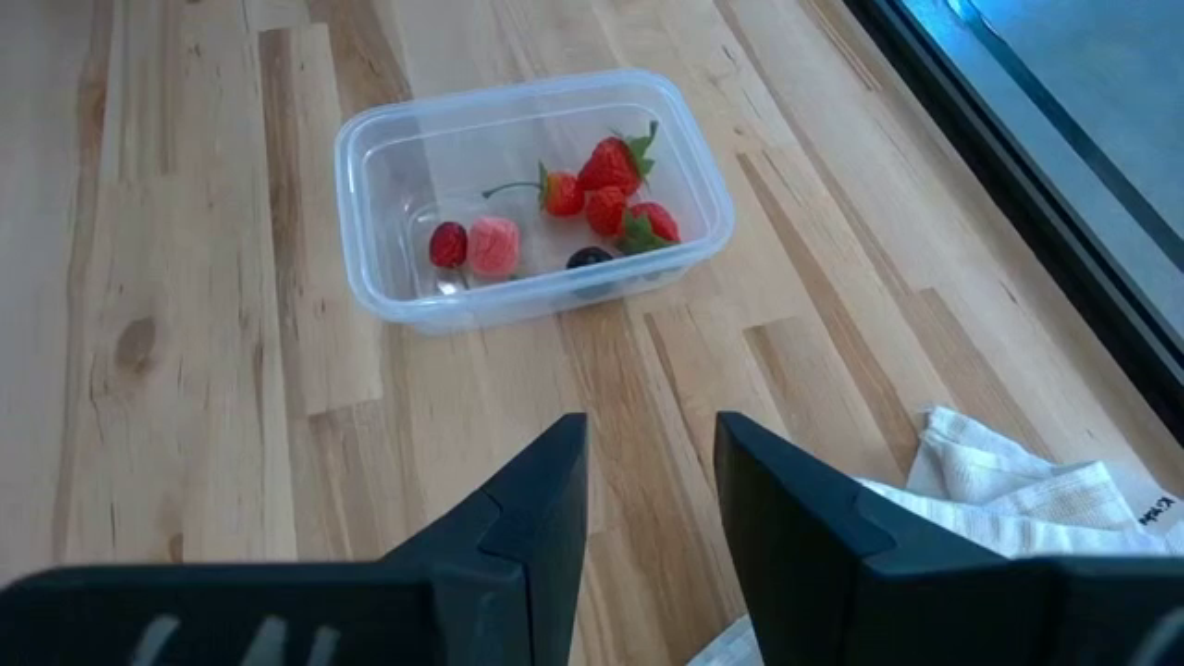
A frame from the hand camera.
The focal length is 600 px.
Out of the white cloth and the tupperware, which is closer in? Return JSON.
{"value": "white cloth"}
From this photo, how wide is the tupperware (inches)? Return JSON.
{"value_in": 4.7}
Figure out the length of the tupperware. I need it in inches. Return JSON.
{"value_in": 7.1}
